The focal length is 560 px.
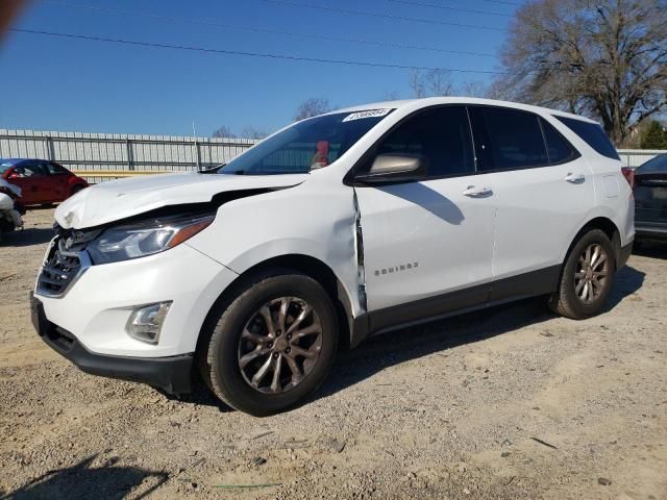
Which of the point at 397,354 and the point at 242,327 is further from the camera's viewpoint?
the point at 397,354

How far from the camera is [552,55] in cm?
4403

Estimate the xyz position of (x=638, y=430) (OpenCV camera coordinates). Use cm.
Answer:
(162, 96, 297)

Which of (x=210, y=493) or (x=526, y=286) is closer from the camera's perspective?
(x=210, y=493)

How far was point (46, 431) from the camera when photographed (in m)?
2.97

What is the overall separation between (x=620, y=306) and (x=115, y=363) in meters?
4.58

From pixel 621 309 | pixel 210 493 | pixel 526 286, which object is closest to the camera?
pixel 210 493

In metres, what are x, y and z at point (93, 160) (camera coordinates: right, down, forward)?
(-10.57, -3.92, 24.62)

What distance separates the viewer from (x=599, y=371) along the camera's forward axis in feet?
12.4

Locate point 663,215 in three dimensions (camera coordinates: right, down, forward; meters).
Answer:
(4.22, -0.45, 7.16)

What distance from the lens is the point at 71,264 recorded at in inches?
118

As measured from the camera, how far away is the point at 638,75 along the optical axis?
44.1 metres

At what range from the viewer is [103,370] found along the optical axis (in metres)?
2.80

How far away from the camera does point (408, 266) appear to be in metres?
3.54

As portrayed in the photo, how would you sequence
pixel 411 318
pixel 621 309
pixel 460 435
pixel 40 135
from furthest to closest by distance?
pixel 40 135
pixel 621 309
pixel 411 318
pixel 460 435

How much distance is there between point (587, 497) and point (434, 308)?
156cm

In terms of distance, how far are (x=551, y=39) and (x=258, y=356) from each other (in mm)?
47760

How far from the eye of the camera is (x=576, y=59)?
143 ft

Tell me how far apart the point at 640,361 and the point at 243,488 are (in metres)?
2.95

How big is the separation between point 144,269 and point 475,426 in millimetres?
1926

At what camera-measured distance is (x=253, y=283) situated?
297cm

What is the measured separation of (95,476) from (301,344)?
4.03ft

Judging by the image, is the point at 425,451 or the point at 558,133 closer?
the point at 425,451
